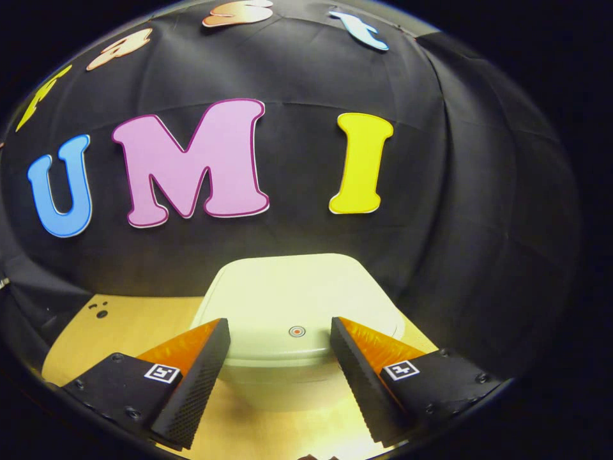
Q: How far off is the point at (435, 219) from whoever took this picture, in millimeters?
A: 626 mm
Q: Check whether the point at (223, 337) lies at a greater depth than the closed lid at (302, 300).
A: no
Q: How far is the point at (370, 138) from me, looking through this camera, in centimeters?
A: 44.7 cm
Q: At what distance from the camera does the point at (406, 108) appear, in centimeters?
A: 43.2 cm
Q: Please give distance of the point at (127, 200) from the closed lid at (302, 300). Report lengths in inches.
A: 18.2 in
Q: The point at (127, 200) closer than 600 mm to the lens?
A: yes
